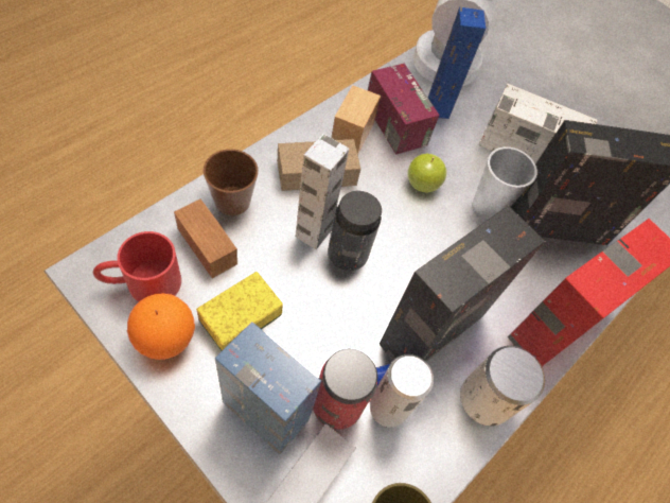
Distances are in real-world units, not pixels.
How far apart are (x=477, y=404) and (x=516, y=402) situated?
0.067 m

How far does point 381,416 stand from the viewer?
73.5cm

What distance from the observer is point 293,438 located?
29.00 inches

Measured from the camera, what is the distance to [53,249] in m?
1.854

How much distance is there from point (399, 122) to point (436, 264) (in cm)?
38.0

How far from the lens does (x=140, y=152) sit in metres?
2.082

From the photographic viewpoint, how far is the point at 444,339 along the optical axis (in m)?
0.749

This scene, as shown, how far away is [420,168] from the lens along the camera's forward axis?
919 mm

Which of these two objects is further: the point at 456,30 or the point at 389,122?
the point at 389,122

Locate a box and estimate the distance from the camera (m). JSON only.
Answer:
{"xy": [320, 190], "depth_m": 0.759}

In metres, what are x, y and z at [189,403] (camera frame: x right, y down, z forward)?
(-0.186, 0.194, 0.748)

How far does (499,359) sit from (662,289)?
164.3 centimetres

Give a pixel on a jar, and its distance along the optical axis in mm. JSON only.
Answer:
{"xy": [354, 230], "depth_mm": 778}

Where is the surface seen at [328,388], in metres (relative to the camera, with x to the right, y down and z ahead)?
(-0.008, 0.153, 0.652)

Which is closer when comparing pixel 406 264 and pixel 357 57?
pixel 406 264

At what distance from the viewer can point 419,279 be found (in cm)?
63.2

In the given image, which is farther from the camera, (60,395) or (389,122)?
(60,395)

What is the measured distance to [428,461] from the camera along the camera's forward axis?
29.40 inches

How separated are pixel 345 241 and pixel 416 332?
169mm
